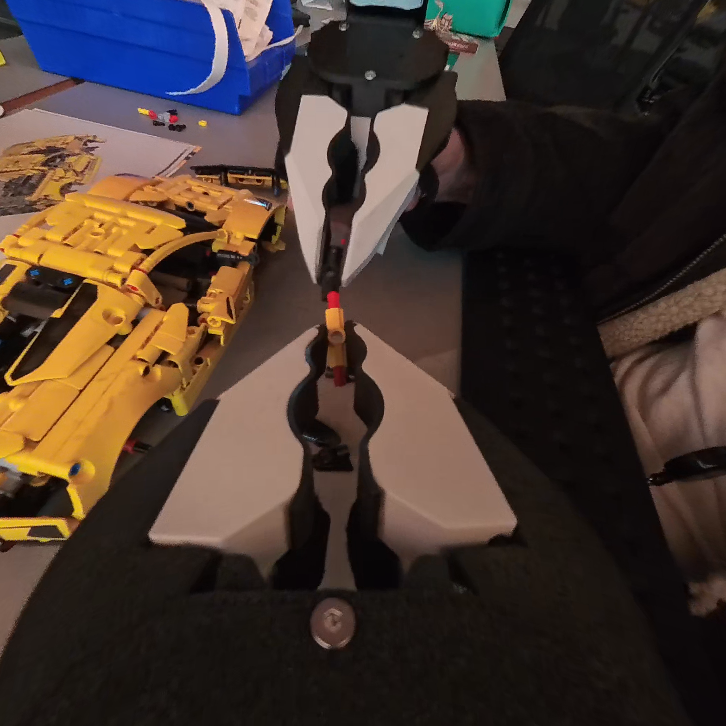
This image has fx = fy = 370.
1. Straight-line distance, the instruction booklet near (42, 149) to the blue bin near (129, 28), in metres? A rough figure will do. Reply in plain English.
Roughly 0.19 m in a straight line.
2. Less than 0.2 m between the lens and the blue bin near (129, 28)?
No
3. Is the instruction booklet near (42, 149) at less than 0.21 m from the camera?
No
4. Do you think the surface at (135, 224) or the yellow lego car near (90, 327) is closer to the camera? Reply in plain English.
I'd say the yellow lego car near (90, 327).
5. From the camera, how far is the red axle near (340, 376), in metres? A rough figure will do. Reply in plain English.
Approximately 0.15 m.
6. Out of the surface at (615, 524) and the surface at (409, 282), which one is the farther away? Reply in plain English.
Farther: the surface at (409, 282)
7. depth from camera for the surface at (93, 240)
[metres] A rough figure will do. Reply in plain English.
Roughly 0.18 m.
